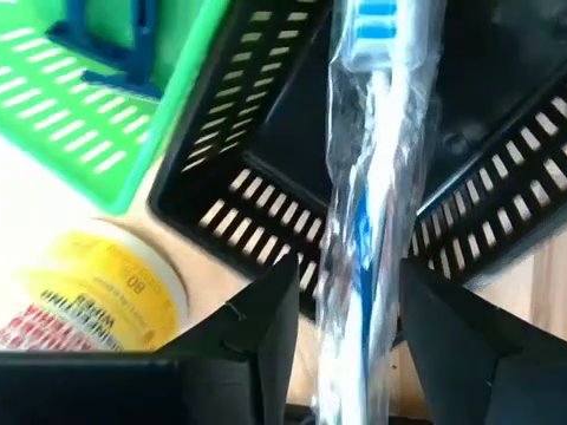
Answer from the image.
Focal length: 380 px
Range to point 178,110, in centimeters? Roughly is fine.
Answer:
It's about 13cm away.
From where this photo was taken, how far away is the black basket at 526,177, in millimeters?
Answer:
Roughly 118mm from the viewpoint.
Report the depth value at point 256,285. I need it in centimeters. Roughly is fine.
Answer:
That's 9cm.
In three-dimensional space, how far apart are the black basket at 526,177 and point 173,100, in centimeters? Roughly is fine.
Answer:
About 11cm, straight-line.
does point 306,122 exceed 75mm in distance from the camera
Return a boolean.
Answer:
true
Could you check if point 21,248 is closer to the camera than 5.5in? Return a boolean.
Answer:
false
